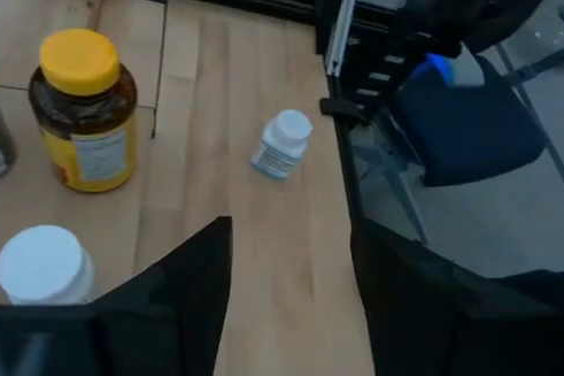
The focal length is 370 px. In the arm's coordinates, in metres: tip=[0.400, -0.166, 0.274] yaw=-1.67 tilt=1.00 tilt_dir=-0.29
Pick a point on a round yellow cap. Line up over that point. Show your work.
Round yellow cap: pixel (79, 58)
Spot straight below the gripper: (183, 370)
Error right in the picture ~ -0.107 m
Error up in the picture ~ 0.146 m
Picture right, in the arm's axes = (cos(yaw), sin(yaw)) = (cos(-1.67), sin(-1.67)) = (-0.099, -0.995)
Picture up, in the arm's axes = (-sin(yaw), cos(yaw)) = (0.995, -0.099)
Move = error right * picture right + error up * picture up = -0.107 * (-0.099, -0.995) + 0.146 * (0.995, -0.099) = (0.156, 0.092) m
New position = tip + move = (0.400, -0.166) + (0.156, 0.092) = (0.556, -0.074) m
Length of the move = sqrt(0.156**2 + 0.092**2) = 0.181 m
Already lined up (within 0.02 m)? 0.181 >= 0.02, so no
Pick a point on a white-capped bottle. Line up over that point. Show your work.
White-capped bottle: pixel (286, 133)
Spot straight below the gripper: (183, 370)
Error right in the picture ~ 0.067 m
Error up in the picture ~ 0.205 m
Picture right, in the arm's axes = (cos(yaw), sin(yaw)) = (cos(-1.67), sin(-1.67)) = (-0.099, -0.995)
Picture up, in the arm's axes = (-sin(yaw), cos(yaw)) = (0.995, -0.099)
Move = error right * picture right + error up * picture up = 0.067 * (-0.099, -0.995) + 0.205 * (0.995, -0.099) = (0.197, -0.087) m
New position = tip + move = (0.400, -0.166) + (0.197, -0.087) = (0.597, -0.253) m
Length of the move = sqrt(0.197**2 + (-0.087)**2) = 0.215 m
Already lined up (within 0.02 m)? 0.215 >= 0.02, so no
